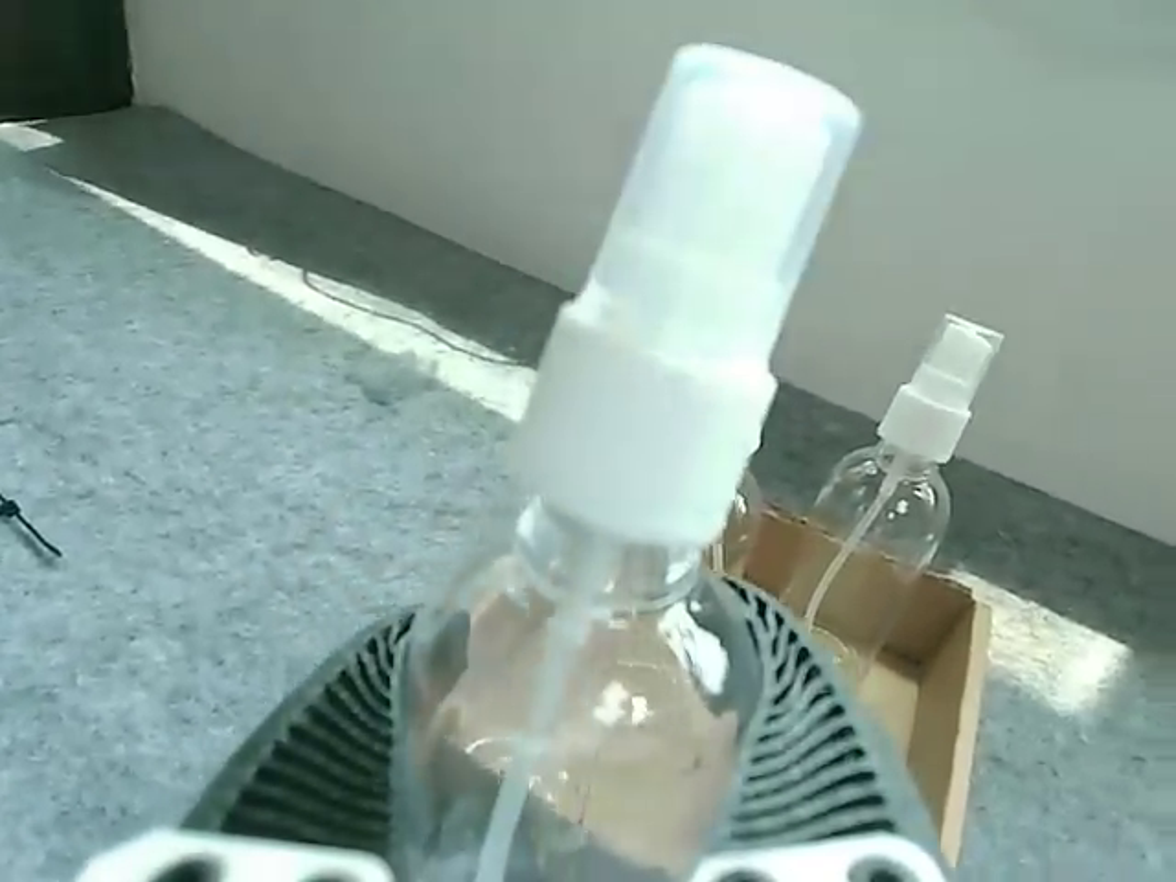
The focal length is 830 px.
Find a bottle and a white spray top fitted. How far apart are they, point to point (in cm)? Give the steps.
Bottle: at (879, 515), depth ≈ 26.1 cm
White spray top fitted: at (655, 386), depth ≈ 7.7 cm
Offset across the image ≈ 8.6 cm
Depth offset = 26.1 − 7.7 = 18.4 cm
Total distance = √(offset across the image² + depth offset²) = √(8.6² + 18.4²) = 20.3 cm
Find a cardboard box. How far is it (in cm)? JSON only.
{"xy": [925, 684], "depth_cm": 30.6}
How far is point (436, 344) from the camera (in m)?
0.458
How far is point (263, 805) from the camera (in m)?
0.078
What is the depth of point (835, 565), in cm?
27.5
